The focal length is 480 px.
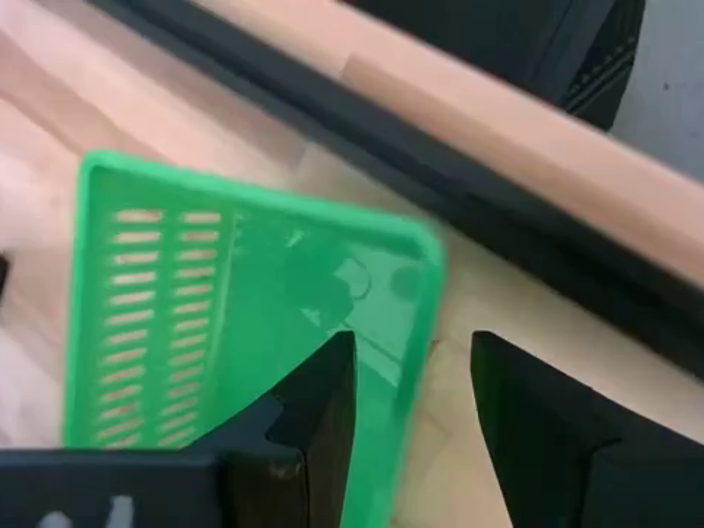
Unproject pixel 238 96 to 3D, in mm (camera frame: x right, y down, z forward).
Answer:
(-44, -66, 189)

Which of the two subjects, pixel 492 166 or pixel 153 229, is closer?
pixel 492 166

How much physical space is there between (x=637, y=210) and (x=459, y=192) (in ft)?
0.17

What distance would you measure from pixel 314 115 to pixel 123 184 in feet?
0.22

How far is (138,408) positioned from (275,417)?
14.3 centimetres

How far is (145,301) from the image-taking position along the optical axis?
0.579 ft

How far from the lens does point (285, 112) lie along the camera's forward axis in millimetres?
176

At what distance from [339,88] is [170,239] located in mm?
81

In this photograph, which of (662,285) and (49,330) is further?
(49,330)

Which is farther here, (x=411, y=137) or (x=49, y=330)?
(x=49, y=330)

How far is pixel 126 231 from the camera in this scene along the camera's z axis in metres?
0.16

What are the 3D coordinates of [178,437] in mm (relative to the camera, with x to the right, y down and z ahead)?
(-73, 74, 203)

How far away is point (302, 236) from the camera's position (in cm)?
18.1

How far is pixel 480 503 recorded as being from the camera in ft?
0.54

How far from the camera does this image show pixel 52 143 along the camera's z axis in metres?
0.24

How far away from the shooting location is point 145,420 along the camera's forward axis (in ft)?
0.62

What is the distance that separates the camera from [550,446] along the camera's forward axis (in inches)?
2.66
